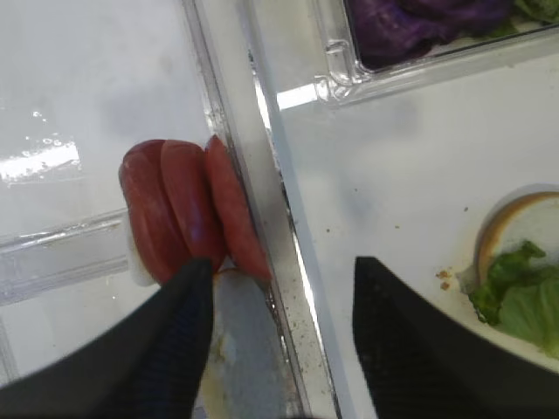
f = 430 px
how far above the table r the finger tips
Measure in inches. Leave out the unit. 5.5
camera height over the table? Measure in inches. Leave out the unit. 10.2
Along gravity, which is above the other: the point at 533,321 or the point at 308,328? point at 533,321
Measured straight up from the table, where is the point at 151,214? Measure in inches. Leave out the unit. 2.5
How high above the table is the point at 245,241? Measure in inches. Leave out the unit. 2.3
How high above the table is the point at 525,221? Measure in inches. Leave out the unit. 0.6
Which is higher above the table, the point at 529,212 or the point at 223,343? point at 223,343
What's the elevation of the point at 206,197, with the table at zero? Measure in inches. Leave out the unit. 2.2
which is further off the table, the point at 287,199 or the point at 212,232 point at 212,232
